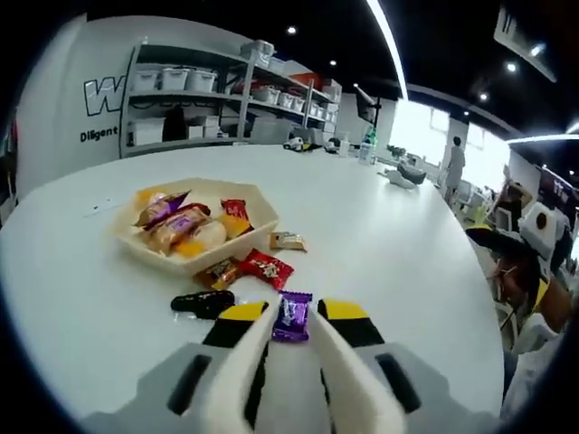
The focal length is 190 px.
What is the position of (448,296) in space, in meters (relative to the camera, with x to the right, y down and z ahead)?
(0.186, 0.095, 0.156)

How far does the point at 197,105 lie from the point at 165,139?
748mm

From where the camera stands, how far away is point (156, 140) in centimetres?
149.7

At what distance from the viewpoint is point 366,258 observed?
215mm

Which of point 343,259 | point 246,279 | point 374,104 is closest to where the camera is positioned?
point 246,279

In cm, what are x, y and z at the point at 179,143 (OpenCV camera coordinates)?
(-119.5, -77.8, 164.5)

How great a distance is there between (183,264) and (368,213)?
1.069 feet

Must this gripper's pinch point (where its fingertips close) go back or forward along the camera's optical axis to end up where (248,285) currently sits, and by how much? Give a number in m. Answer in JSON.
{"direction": "forward", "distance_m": 0.029}

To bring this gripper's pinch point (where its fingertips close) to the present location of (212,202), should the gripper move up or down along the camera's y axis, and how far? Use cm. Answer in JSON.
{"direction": "up", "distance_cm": 7.2}

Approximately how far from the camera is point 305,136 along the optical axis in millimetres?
2968

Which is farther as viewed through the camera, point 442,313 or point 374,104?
point 374,104

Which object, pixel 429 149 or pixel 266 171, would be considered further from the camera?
pixel 429 149

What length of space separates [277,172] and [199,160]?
0.934 feet

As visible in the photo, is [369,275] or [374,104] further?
[374,104]

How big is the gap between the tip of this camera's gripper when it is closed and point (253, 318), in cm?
4.4

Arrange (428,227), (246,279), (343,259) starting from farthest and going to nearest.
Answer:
(428,227) → (343,259) → (246,279)

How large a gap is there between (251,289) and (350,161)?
44.74 inches

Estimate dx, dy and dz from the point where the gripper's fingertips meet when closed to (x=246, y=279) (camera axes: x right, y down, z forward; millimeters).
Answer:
(-38, 5, 34)

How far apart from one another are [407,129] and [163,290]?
5.849m

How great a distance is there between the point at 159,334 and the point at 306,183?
1.447ft

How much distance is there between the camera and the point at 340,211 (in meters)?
0.338

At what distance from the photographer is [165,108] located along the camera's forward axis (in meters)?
1.699

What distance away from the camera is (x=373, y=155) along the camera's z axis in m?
1.134

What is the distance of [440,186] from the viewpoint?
13.125ft

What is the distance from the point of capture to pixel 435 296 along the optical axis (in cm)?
15.8

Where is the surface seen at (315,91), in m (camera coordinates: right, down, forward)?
(0.434, -2.440, 3.120)

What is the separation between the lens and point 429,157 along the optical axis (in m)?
4.119
